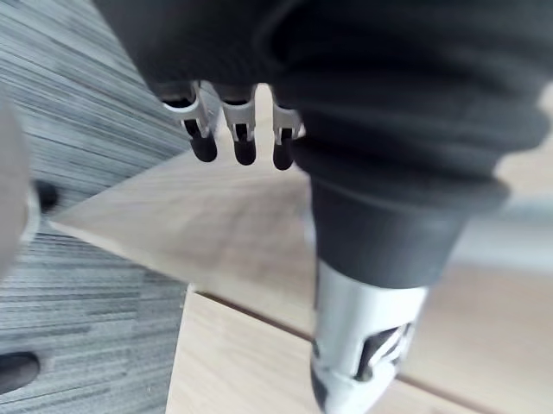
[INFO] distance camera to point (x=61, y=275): 20.3 inches.
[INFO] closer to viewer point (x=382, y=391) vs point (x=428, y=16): Point (x=428, y=16).
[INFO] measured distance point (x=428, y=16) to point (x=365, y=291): 2.0 inches.
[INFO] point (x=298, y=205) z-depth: 5.8 inches.
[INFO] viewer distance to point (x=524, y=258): 4.2 inches.
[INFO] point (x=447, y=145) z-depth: 1.6 inches.
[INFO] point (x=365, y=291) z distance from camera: 2.4 inches.
